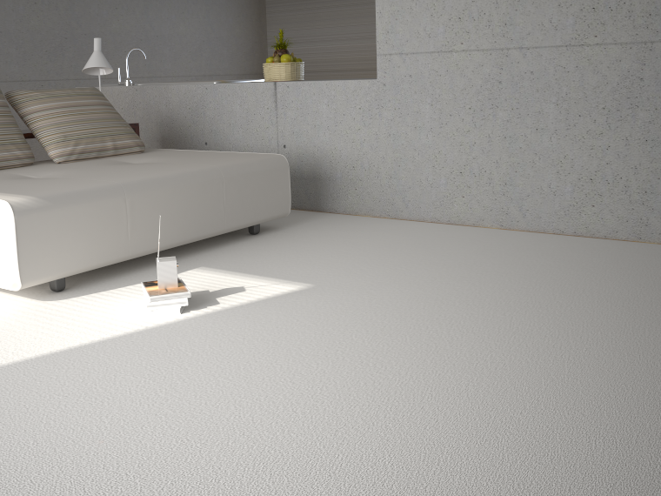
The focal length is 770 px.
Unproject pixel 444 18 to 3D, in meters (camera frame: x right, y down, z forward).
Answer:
(0.77, -1.54, 5.07)

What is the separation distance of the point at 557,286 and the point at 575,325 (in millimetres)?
587

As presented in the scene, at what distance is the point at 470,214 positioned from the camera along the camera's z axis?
17.3 ft

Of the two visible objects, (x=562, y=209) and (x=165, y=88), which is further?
(x=165, y=88)

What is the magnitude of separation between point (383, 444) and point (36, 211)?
88.1 inches

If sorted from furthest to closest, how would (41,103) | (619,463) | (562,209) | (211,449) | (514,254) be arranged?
(41,103), (562,209), (514,254), (211,449), (619,463)

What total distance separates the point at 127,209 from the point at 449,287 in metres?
1.76

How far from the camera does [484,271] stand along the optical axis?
4.10 metres

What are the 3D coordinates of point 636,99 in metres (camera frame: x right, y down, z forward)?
(1.81, -0.88, 4.50)

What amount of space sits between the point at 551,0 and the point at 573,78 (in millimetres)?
504

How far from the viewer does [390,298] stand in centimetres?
369

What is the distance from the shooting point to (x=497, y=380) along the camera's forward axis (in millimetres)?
2704

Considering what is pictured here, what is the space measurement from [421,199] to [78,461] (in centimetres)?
363

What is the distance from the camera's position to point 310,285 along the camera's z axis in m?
3.94

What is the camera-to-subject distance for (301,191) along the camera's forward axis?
239 inches

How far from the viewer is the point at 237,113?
628 cm

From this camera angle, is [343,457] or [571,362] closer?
[343,457]

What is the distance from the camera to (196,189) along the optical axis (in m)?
4.57

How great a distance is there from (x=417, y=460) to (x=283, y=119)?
4195 mm

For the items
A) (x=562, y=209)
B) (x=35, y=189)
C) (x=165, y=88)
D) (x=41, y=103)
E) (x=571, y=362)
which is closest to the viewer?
(x=571, y=362)

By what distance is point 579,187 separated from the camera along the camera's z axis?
15.8 feet

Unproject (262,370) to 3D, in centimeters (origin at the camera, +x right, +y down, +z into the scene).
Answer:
(-25, 44, 286)

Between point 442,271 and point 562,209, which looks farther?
point 562,209
